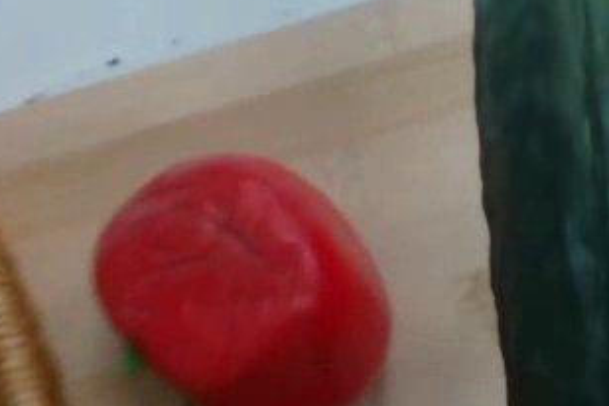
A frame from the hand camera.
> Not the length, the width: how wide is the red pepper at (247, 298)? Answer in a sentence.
The red pepper at (247, 298) is approximately 8.1 cm in width.
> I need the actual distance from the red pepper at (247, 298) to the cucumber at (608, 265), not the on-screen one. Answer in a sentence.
The real-world distance between the red pepper at (247, 298) and the cucumber at (608, 265) is approximately 16.8 cm.
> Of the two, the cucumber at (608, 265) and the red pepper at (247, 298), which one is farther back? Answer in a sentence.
Of the two, the cucumber at (608, 265) and the red pepper at (247, 298), the farther is the red pepper.
